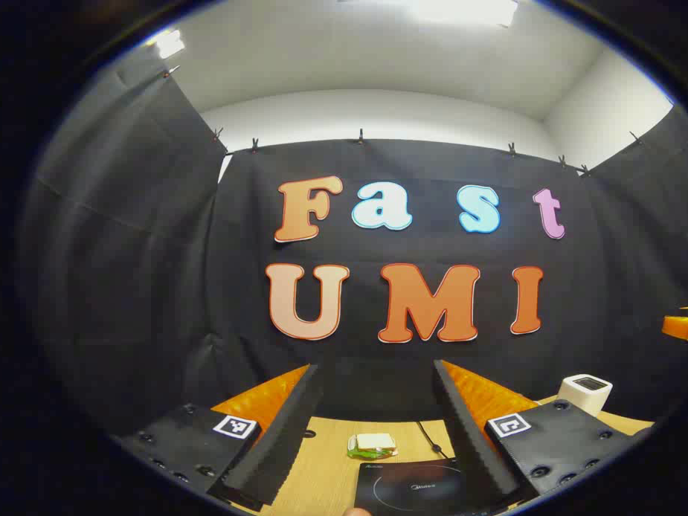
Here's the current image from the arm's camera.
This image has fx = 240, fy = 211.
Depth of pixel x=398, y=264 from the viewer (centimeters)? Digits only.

76

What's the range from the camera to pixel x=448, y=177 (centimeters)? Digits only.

81

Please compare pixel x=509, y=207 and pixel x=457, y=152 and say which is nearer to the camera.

pixel x=509, y=207

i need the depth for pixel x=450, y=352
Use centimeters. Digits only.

67

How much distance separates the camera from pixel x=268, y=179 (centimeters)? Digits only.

97

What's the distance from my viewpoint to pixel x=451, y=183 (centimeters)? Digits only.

80

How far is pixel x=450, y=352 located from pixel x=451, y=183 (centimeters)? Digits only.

70

